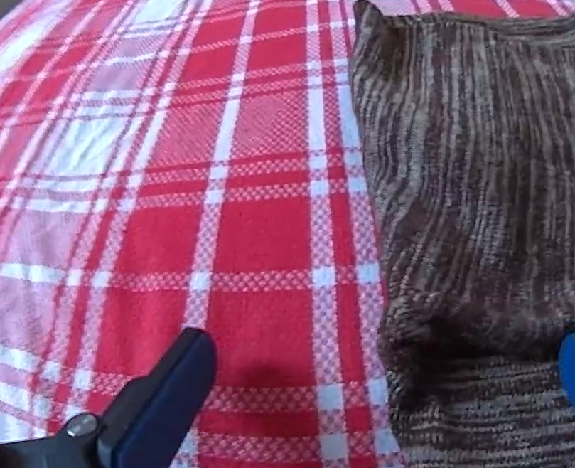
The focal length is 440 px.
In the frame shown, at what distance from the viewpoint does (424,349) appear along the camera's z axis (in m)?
0.10

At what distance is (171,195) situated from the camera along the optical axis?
6.83 inches

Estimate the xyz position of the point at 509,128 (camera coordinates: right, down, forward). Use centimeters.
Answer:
(8.0, -3.9, 14.0)

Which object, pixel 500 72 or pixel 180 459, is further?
pixel 500 72

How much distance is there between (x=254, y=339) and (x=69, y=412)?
0.07 metres

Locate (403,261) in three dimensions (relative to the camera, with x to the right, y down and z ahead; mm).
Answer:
(31, 8, 115)

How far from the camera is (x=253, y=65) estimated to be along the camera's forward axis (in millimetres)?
223

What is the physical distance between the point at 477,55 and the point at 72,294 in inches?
7.75

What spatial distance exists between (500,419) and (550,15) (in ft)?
0.82

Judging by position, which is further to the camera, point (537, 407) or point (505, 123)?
point (505, 123)

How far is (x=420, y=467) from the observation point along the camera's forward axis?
9.2 centimetres

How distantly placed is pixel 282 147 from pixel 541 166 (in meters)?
0.10

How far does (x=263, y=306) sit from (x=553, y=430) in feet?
0.30

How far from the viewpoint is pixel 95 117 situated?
0.23 meters

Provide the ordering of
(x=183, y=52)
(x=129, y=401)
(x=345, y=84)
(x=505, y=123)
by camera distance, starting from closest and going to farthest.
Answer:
(x=129, y=401)
(x=505, y=123)
(x=345, y=84)
(x=183, y=52)

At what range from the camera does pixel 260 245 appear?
0.487 feet

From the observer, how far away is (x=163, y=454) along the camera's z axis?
3.27 inches

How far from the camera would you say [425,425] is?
98mm

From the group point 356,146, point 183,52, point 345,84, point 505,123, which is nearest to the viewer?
point 505,123

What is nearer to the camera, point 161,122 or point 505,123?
point 505,123

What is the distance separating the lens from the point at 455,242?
11.6 cm

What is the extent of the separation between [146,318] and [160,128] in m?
0.10

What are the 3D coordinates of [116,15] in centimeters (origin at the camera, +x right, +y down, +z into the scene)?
(-15.8, -18.2, 32.3)
